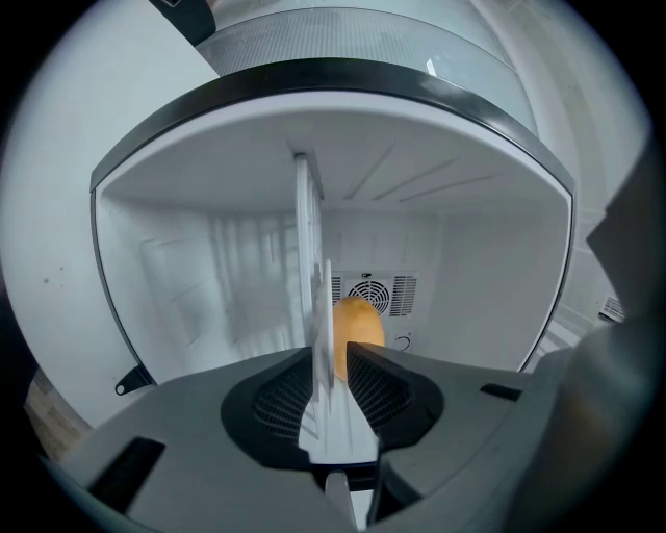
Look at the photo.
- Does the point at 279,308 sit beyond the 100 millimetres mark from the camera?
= Yes.
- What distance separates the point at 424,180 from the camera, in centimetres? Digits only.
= 10.1
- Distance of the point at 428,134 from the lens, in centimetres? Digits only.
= 4.7
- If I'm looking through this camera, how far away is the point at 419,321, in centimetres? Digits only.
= 29.4
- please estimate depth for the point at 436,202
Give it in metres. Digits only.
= 0.163
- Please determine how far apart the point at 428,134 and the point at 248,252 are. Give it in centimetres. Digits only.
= 27.1
